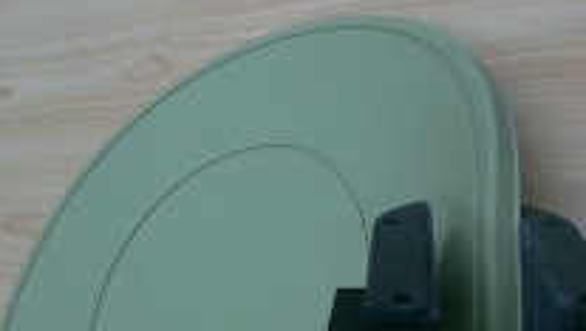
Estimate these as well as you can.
What is the depth value of the spot at pixel [295, 60]? (Unit: cm) Roughly is fine.
Answer: 17 cm
Looking at this photo, would you say the spot at pixel [567, 140] is nearer to the camera than the spot at pixel [131, 41]? True or false?
Answer: true
What's the camera's distance to the spot at pixel [15, 289]? (Unit: cm) Roughly is fine.
Answer: 19 cm
